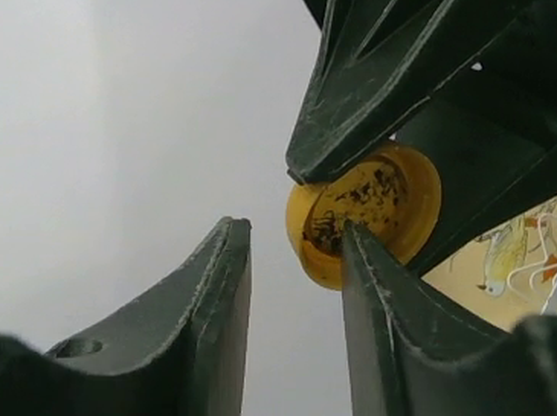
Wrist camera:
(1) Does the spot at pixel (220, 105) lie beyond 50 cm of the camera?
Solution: Yep.
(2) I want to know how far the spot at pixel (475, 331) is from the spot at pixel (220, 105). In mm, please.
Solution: roughly 702 mm
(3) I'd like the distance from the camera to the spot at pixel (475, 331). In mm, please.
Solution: Its depth is about 80 mm.
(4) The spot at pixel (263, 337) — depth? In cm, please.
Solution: Its depth is about 72.5 cm.
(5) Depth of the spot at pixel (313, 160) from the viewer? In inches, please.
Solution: 5.4 in from the camera.
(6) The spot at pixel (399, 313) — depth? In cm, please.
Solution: Maybe 8.8 cm.
